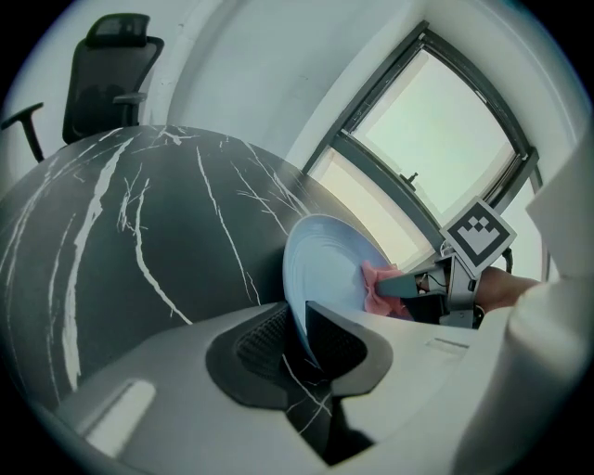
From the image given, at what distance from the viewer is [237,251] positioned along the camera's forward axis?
135 millimetres

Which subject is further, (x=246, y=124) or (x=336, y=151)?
(x=336, y=151)

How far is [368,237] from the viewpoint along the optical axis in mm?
379

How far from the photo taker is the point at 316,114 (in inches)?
14.64

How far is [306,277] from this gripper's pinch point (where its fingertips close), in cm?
4.5

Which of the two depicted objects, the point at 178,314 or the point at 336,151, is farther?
the point at 336,151

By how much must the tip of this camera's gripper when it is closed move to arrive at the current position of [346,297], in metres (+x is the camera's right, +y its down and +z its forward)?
(0.059, 0.029, 0.056)

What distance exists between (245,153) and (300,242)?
0.29 metres

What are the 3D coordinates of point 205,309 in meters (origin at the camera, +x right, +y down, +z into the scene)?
(-0.067, 0.056, 0.087)

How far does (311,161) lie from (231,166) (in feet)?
1.69

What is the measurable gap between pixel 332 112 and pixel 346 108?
0.392ft

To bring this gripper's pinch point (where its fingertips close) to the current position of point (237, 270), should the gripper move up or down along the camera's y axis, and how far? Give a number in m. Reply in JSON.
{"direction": "up", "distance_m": 0.020}

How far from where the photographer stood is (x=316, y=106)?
33.5 centimetres

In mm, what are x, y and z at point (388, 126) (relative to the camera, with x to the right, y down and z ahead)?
(469, -542, 521)

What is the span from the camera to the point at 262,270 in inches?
5.39

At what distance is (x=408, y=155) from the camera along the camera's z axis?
0.54m

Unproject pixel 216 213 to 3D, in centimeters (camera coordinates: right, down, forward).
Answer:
(-9.2, -2.4, 15.1)

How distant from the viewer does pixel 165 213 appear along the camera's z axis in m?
0.11

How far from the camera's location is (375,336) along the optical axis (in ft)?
0.18

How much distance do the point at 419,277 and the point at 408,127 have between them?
2.612 ft

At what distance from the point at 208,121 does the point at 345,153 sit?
27.32 inches

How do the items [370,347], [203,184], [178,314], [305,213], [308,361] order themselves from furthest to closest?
1. [305,213]
2. [203,184]
3. [308,361]
4. [178,314]
5. [370,347]

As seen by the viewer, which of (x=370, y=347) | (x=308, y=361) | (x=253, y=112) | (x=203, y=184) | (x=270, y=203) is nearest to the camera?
(x=370, y=347)

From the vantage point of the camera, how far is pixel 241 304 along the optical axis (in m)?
0.10

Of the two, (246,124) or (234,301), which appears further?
(246,124)

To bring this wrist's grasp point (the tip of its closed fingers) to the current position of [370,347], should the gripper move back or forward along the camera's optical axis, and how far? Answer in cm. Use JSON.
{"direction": "back", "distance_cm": 6.0}

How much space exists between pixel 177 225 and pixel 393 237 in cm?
93.6
